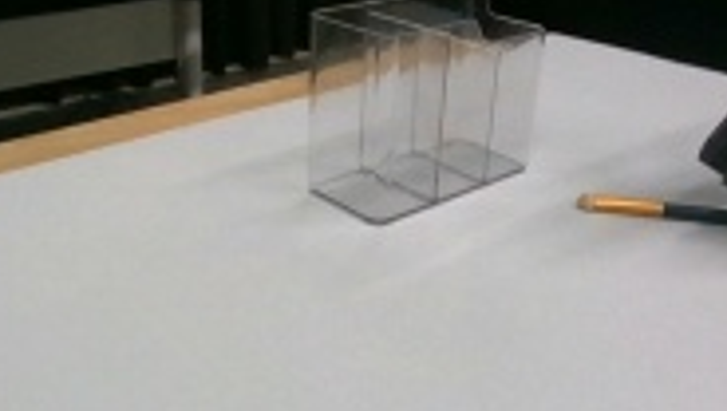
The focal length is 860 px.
(1) which is deeper the spot at pixel (397, 389) or the organizer @ (424, 96)
Solution: The organizer @ (424, 96)
(2) How long would a straight line from the spot at pixel (302, 108) to the organizer @ (424, 96) be?
Solution: 188 millimetres
(3) Which is farther out, the spot at pixel (61, 377) or the spot at pixel (120, 239)?
Solution: The spot at pixel (120, 239)
